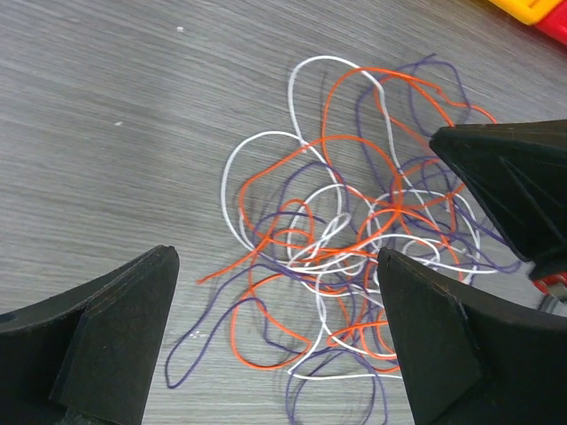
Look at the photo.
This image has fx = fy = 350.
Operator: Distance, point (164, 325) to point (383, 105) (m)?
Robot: 0.233 m
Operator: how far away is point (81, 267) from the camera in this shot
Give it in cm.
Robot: 22.2 cm
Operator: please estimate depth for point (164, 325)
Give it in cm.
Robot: 13.4 cm
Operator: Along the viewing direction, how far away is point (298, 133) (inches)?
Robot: 10.2 in
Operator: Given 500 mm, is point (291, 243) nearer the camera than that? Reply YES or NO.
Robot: YES
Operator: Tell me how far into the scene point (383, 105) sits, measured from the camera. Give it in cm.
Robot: 28.0 cm
